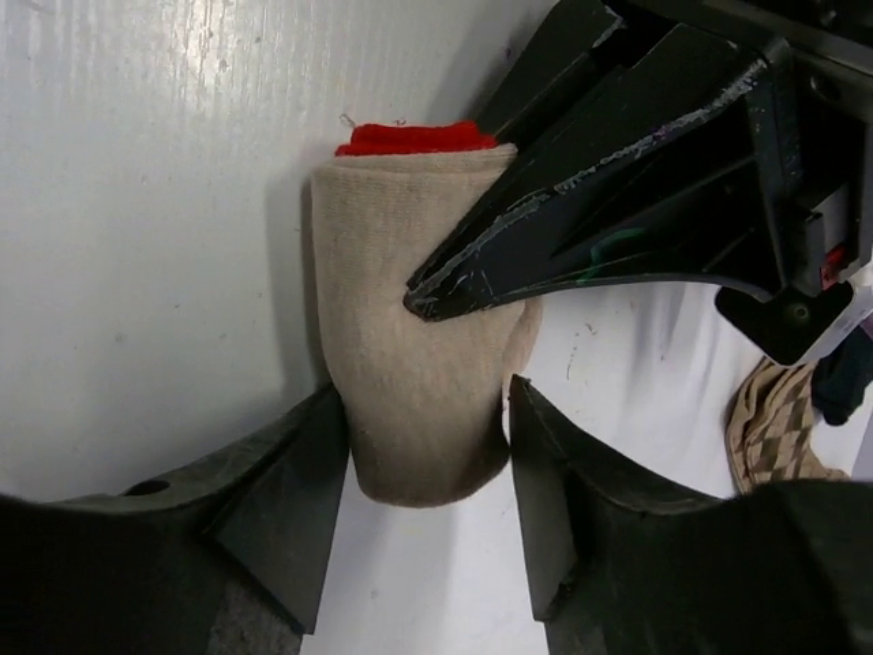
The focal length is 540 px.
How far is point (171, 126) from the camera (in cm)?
11.2
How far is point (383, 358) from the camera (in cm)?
12.7
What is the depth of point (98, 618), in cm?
4.8
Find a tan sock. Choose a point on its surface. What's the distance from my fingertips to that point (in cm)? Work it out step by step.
Where the fingertips would meet: at (428, 391), depth ~ 14.9 cm
Tan sock: at (419, 382), depth ~ 13.0 cm
Forward = object depth - fingertip depth = 13.0 - 14.9 = -1.9 cm
Right of the fingertips ~ -0.2 cm
Down from the fingertips ~ -0.4 cm
Distance = sqrt(forward**2 + right**2 + down**2) = sqrt((-1.9)**2 + (-0.2)**2 + (-0.4)**2) = 2.0 cm
